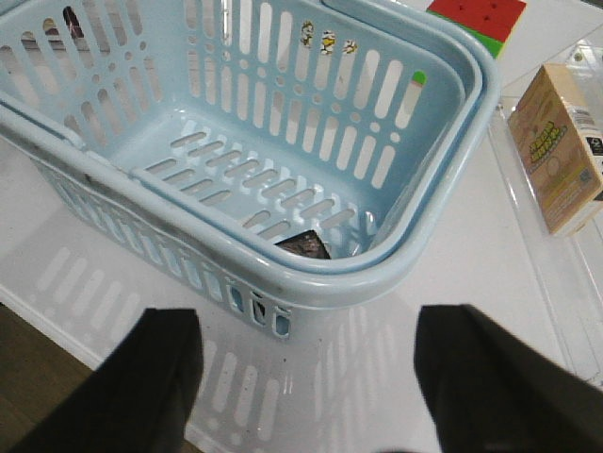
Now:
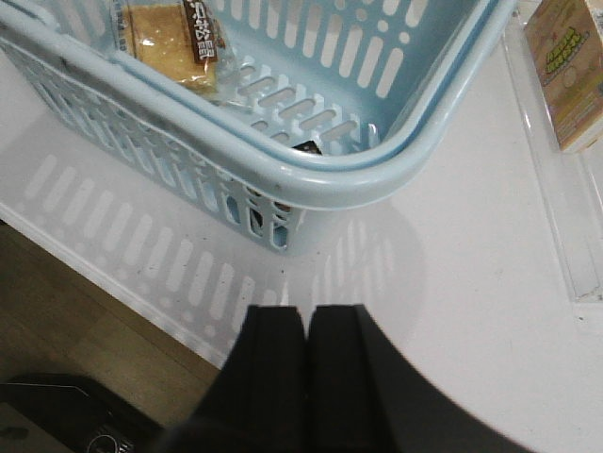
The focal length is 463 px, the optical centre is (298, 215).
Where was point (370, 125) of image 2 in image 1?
[367, 213]
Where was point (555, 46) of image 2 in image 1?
[537, 138]
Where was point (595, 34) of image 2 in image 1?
[573, 129]
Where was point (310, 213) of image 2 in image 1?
[310, 310]
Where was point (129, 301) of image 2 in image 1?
hidden
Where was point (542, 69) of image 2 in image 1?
[526, 158]
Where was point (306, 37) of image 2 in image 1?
[306, 134]
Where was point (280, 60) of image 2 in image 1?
[282, 154]
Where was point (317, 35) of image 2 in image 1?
[315, 133]
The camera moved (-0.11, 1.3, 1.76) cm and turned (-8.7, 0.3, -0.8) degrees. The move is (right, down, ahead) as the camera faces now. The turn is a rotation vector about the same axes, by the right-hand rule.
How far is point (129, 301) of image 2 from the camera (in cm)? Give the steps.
Same point in image 1: hidden, so can't triangulate
Depth by eye: about 34.4 cm
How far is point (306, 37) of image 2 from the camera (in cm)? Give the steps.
Same point in image 1: (306, 134)
Lens distortion: small
With the camera's turn undone = (306, 134) rotated by (8.7, -0.3, 0.8) degrees = (306, 59)
Parallax in y = 59 - 37 = 22 px
Pixels from centre = 59 - 215 = -156 px
Depth = (focal length * move down - pixels from centre * move ahead) / parallax = (463 * 1.3 - (-156) * 1.76) / 22 = (601.9 - (-274.56)) / 22 = 876.46 / 22 = 39.8 cm
